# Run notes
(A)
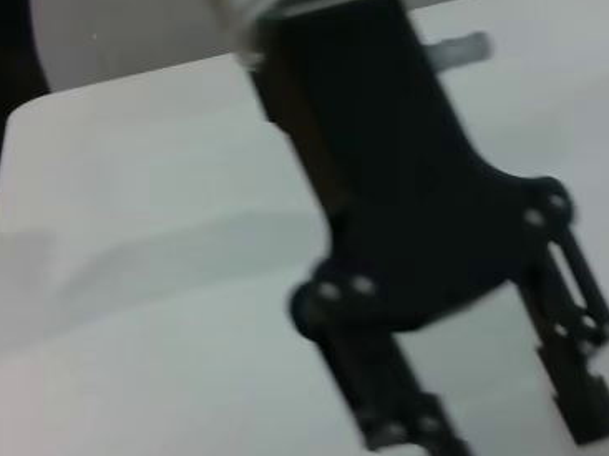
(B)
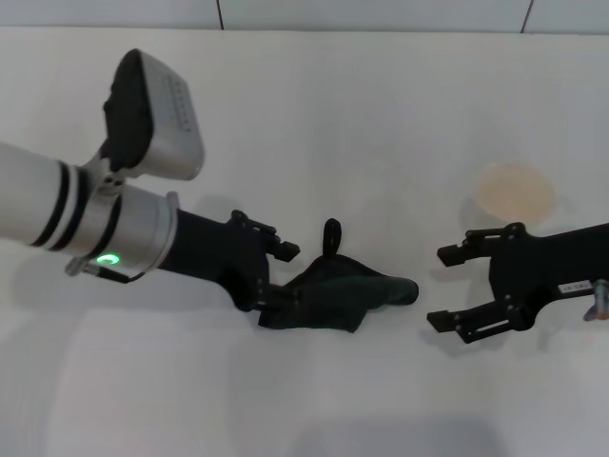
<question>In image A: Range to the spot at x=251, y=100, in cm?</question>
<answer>65.5 centimetres</answer>
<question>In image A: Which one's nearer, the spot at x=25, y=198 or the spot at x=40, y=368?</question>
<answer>the spot at x=40, y=368</answer>
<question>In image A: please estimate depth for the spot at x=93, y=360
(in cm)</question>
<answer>44.9 centimetres</answer>
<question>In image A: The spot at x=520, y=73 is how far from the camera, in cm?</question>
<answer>60.7 centimetres</answer>
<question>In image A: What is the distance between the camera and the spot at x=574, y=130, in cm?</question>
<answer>53.7 centimetres</answer>
